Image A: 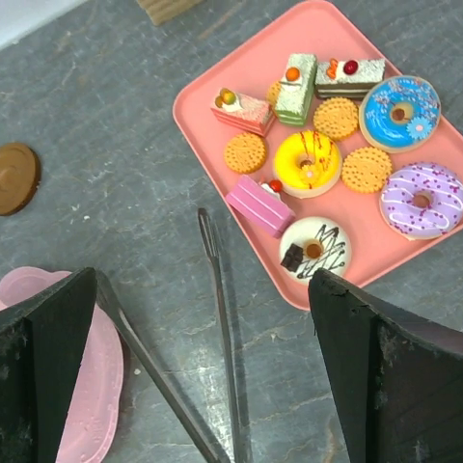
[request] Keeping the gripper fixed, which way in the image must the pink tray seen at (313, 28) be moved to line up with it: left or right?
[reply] Left
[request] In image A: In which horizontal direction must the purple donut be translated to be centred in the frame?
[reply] Left
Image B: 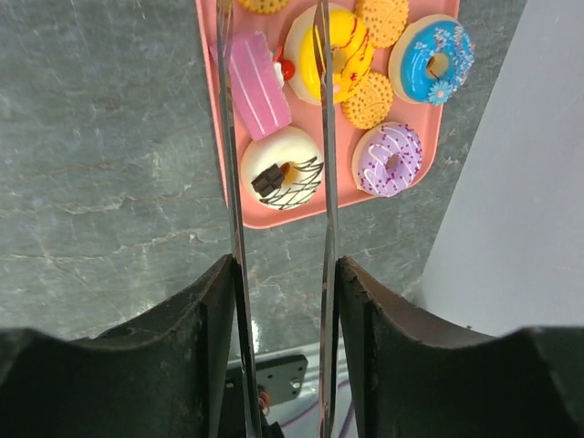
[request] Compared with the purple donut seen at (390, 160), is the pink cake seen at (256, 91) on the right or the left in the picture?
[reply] Left
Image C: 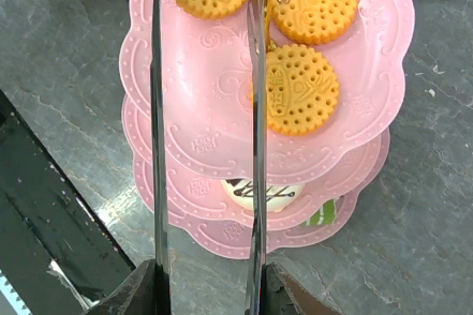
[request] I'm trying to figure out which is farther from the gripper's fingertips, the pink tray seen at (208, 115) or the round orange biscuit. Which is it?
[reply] The round orange biscuit
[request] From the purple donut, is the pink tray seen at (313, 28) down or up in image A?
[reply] Up
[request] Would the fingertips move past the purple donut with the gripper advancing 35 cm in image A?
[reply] Yes
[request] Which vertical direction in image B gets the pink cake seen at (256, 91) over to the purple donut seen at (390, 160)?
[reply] Down
